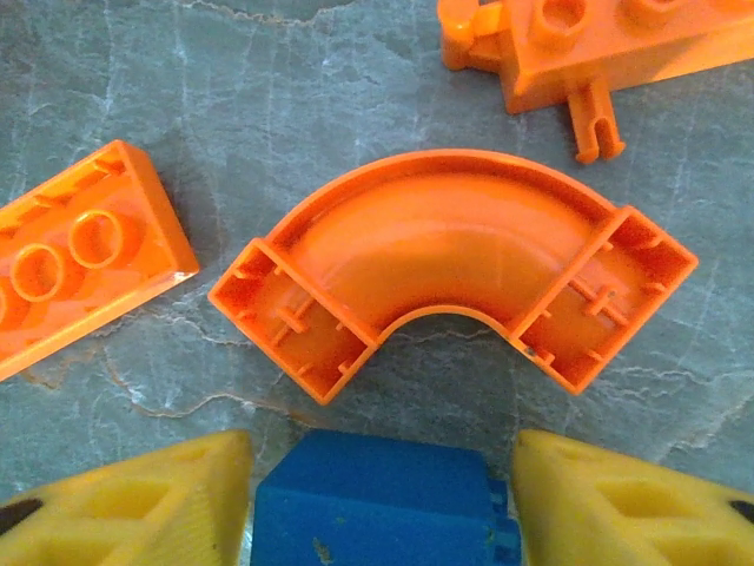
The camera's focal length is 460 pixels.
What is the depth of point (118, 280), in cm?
10.4
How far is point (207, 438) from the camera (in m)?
0.083
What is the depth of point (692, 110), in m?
0.095
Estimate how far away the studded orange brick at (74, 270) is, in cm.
10.1
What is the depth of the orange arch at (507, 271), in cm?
8.2
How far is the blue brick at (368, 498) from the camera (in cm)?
8.4
